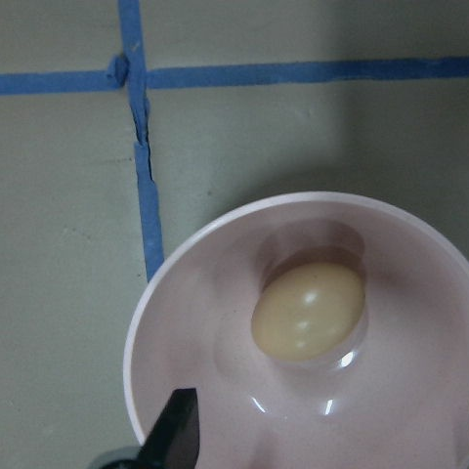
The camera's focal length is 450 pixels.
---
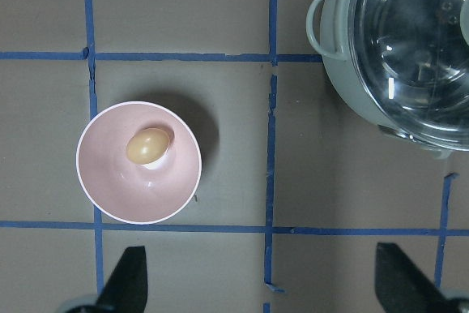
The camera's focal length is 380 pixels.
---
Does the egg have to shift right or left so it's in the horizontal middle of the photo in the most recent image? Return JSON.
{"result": "right"}
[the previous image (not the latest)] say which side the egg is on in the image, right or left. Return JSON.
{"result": "right"}
